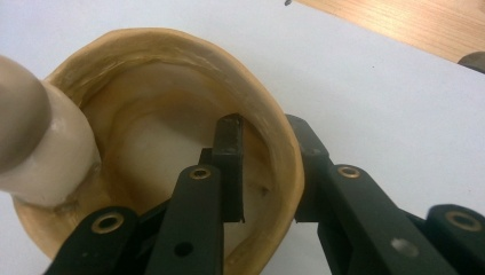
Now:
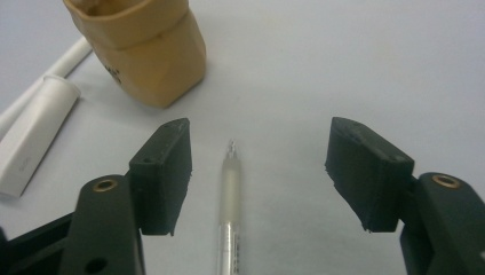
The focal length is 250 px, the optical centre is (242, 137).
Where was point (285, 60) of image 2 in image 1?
out of view
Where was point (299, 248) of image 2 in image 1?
out of view
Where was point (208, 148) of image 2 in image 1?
out of view
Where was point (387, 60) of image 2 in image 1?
out of view
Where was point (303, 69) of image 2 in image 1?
out of view
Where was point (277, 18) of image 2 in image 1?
out of view
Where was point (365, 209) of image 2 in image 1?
on the gripper
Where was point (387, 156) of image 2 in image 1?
on the gripper
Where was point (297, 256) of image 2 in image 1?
out of view
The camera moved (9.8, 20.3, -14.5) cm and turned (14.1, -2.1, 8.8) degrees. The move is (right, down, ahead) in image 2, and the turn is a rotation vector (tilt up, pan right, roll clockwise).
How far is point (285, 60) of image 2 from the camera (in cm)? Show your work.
Same point in image 1: out of view, so can't triangulate
Depth by eye ~ 20.6 cm
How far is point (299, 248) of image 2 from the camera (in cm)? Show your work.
Same point in image 1: out of view, so can't triangulate
Depth by eye ~ 13.2 cm
